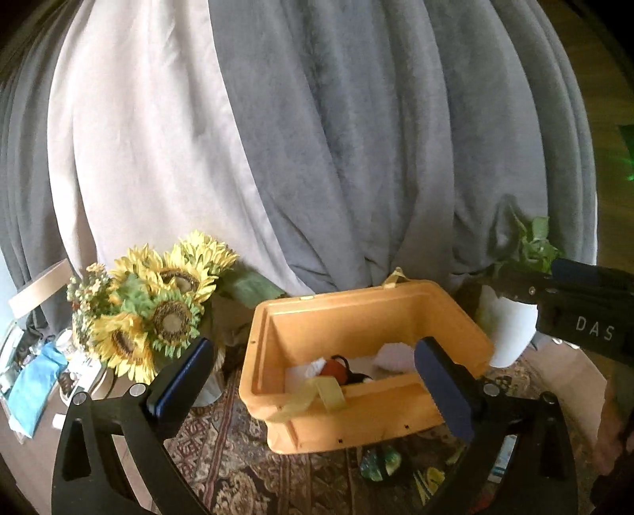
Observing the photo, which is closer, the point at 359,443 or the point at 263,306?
the point at 359,443

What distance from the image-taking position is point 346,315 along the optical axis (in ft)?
1.249

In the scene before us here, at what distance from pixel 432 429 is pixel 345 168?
0.412 meters

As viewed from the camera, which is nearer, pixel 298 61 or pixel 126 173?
pixel 298 61

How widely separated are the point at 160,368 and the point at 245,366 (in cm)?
9.9

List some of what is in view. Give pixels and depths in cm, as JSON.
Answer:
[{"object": "grey curtain", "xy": [357, 139], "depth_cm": 31.4}, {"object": "yellow bin", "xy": [357, 317], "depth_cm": 38.4}]

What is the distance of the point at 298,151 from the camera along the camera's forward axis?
12.38 inches

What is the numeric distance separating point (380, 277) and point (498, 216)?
262 mm

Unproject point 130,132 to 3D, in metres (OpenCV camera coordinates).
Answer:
(-0.322, -0.238, 0.282)

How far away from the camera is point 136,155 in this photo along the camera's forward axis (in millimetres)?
305

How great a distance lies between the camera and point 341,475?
23.2 cm

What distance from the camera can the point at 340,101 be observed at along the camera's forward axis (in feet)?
0.945

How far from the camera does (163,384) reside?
6.7cm

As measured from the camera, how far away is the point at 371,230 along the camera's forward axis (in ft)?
1.302

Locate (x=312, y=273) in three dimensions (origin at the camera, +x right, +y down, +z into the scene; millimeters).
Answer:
(-6, 8, 492)

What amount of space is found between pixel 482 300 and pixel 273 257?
38.3 cm

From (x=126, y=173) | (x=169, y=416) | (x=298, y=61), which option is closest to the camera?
(x=169, y=416)

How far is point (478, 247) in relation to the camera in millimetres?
421
